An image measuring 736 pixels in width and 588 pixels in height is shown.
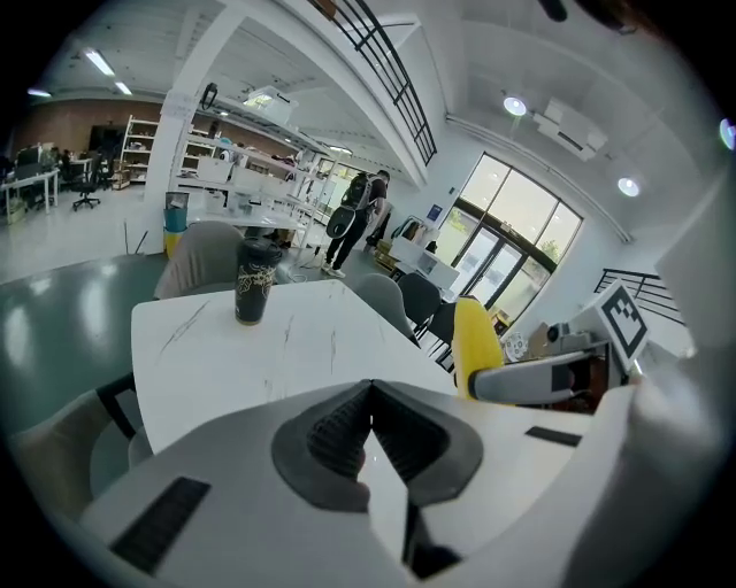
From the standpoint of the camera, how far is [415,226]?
14.402 feet

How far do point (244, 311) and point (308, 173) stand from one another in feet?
8.552

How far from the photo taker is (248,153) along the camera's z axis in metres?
1.298

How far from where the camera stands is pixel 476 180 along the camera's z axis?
3.932m

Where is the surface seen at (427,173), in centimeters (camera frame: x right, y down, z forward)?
(161.6, -343.0, 416.0)

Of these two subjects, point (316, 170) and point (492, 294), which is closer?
point (316, 170)

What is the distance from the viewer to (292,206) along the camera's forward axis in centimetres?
276.3

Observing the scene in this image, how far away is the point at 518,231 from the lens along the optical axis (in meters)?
3.768

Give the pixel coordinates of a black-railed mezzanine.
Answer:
(384, 57)

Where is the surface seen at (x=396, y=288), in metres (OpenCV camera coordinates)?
(0.156, -0.040, 1.010)

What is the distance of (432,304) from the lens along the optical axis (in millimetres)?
1427

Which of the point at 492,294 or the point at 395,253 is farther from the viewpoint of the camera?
the point at 492,294

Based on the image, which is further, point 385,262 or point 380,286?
point 385,262

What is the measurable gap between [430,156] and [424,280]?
4.906 metres

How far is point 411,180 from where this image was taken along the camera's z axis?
4.085 metres

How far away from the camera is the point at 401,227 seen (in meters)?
4.564

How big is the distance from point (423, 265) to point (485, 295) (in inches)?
148.18

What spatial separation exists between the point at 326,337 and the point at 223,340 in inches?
9.58
